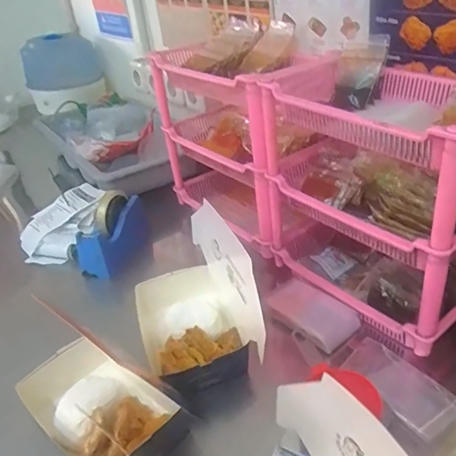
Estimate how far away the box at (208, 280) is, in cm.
63.4
